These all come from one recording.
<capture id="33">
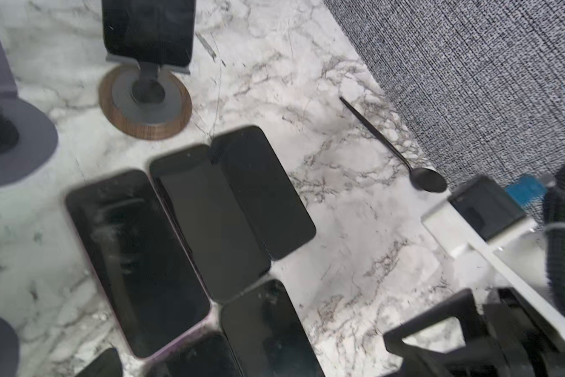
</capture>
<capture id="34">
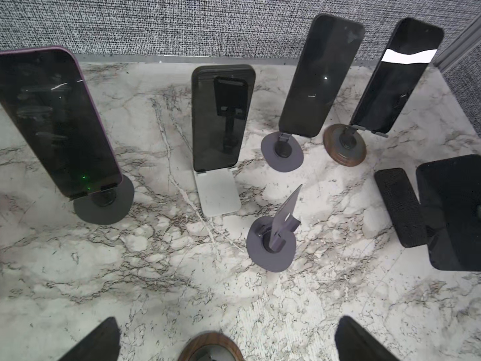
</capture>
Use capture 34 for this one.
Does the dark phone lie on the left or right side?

right

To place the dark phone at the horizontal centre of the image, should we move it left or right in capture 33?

right

